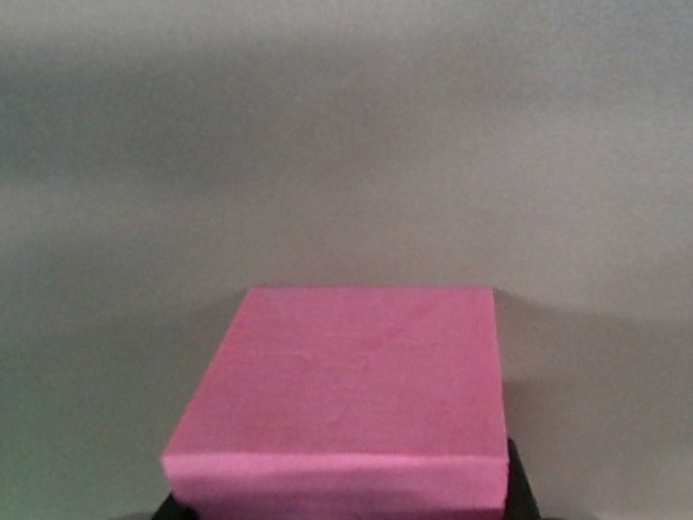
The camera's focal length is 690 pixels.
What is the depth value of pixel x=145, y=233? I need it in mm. 175 millimetres.
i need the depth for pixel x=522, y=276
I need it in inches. 6.4 inches.
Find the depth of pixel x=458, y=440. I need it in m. 0.116 metres.
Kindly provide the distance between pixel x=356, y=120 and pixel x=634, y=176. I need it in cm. 6.3 centimetres.
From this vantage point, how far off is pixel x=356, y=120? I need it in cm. 15.3 centimetres.
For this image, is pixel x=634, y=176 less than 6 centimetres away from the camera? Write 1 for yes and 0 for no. 0
